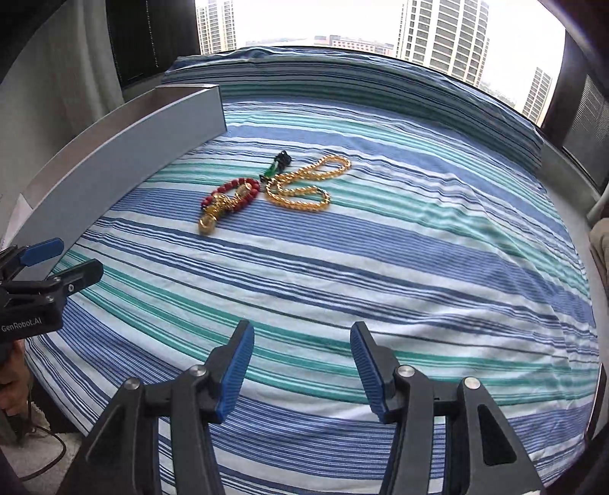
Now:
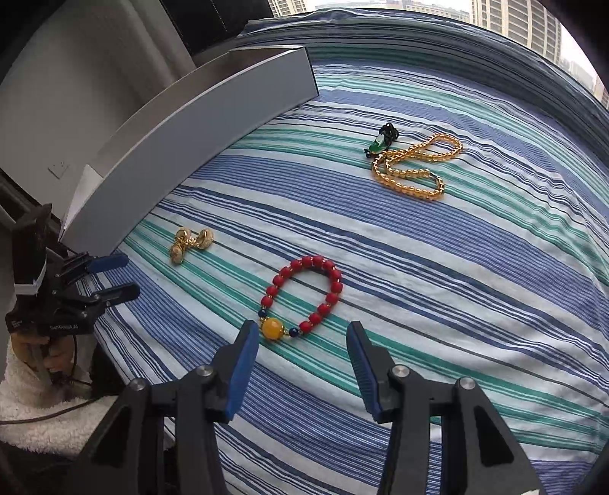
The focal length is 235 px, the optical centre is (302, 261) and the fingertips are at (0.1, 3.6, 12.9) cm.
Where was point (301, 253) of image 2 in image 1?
[203, 266]
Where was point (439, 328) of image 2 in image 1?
[333, 315]
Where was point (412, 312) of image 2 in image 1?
[305, 304]
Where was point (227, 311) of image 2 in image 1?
[144, 324]
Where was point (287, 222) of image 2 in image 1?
[191, 242]
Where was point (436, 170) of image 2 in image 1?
[323, 186]
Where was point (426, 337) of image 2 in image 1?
[321, 324]
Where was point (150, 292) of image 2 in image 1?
[76, 315]
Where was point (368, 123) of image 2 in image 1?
[265, 153]
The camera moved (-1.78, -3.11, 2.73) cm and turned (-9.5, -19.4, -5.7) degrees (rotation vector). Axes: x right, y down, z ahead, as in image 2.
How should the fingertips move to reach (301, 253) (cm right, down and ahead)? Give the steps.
In image 1: (203, 266)
Lens distortion: small
Corrected for the turn = (203, 266) rotated by (9.5, 19.4, 5.7) degrees = (289, 222)
Parallax in y = 222 - 253 = -31 px
Pixels from centre = 222 - 261 = -39 px
Depth = (focal length * move down - pixels from centre * move ahead) / parallax = (235 * (-3.11) - (-39) * 2.73) / (-31) = (-730.85 - (-106.47)) / (-31) = -624.38 / (-31) = 20.1 cm
Right of the camera = (x - centre x) * depth / focal length = (301 - 302) * 20.1 / 235 = -0.1 cm
Down from the camera = (y - centre y) * depth / focal length = (253 - 261) * 20.1 / 235 = -0.7 cm
Offset = (right, down, depth) - fingertips = (-0.1, -0.7, 20.1) - (0.1, 3.6, 12.9) = (-0.2, -4.3, 7.2) cm
Between the fingers? no
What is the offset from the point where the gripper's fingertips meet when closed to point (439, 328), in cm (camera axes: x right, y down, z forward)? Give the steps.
In image 1: (333, 315)
Lens distortion: too large to triangulate
Estimated depth ~ 15.0 cm
Right of the camera ~ 10.3 cm
Down from the camera ~ 5.1 cm
Offset = (right, down, depth) - fingertips = (10.3, 5.1, 15.0) - (0.1, 3.6, 12.9) = (10.2, 1.5, 2.1) cm
Between the fingers? no
